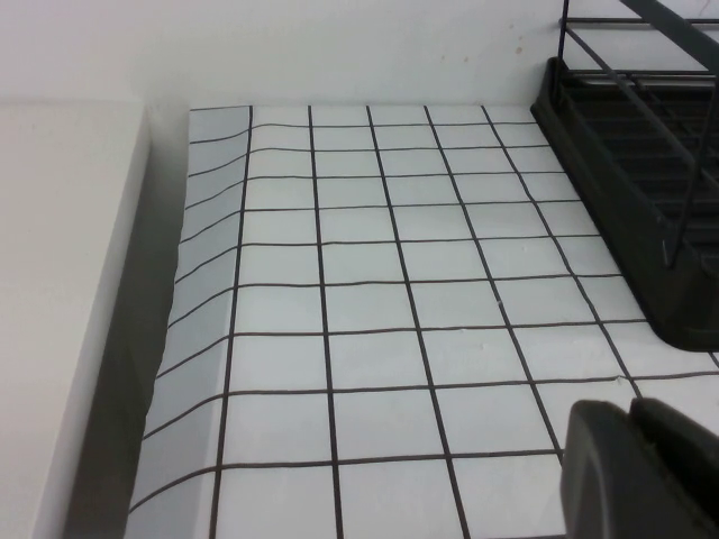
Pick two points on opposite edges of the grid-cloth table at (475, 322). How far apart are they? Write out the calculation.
Physical size ~ 23.1 cm
Edge pixels: (171, 322), (645, 322)
Size in pixels = 645 - 171 = 474 px
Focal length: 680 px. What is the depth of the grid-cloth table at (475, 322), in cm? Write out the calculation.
Depth = focal length * physical size / size in pixels = 680 * 23.1 / 474 = 33.1 cm
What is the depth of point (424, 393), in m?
0.297
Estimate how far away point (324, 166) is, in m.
0.429
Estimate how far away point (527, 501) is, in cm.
26.0
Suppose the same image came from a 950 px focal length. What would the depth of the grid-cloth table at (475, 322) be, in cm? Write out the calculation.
Depth = focal length * physical size / size in pixels = 950 * 23.1 / 474 = 46.3 cm
